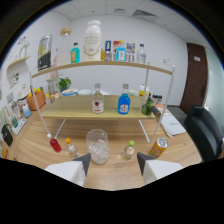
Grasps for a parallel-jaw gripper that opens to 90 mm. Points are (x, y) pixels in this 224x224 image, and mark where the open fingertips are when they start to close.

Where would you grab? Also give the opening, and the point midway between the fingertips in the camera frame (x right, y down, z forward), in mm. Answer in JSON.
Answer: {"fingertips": [[121, 146], [138, 150]], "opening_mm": 59, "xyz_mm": [61, 124, 279]}

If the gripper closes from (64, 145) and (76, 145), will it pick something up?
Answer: Yes

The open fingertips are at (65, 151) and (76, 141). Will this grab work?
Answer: No

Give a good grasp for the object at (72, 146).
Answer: [[63, 146], [77, 145]]

